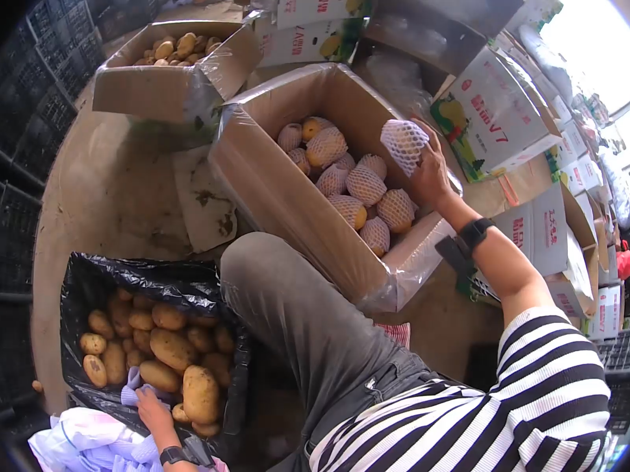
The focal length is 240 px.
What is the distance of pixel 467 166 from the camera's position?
90.5 cm

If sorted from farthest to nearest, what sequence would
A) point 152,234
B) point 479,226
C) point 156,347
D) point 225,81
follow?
point 152,234
point 225,81
point 156,347
point 479,226

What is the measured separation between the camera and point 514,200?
3.227 ft

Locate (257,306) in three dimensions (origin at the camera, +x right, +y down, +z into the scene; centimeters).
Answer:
(-8.4, 10.3, 33.5)

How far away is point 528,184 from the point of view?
40.86 inches

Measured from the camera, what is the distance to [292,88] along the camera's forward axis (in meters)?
0.481

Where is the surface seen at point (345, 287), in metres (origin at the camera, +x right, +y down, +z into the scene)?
(0.056, 0.094, 0.434)

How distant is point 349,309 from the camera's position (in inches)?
15.20

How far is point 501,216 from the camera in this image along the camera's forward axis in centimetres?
68.1

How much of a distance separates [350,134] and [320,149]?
51.0 centimetres

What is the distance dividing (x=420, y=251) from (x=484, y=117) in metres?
0.759

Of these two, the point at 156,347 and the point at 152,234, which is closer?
the point at 156,347

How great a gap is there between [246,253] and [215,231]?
16.39 inches

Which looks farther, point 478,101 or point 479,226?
point 478,101

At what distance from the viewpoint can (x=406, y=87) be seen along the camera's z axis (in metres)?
0.963

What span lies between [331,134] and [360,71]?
71.9cm

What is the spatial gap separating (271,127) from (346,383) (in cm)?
60.0

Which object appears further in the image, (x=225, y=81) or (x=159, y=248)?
(x=159, y=248)

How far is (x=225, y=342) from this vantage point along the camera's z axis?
0.512 m

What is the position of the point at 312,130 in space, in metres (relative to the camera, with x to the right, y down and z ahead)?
(-0.007, -0.282, 0.606)

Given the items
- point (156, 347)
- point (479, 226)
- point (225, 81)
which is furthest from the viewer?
point (225, 81)

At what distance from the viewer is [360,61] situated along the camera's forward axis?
3.183 ft

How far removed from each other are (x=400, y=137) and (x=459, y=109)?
80.2 cm
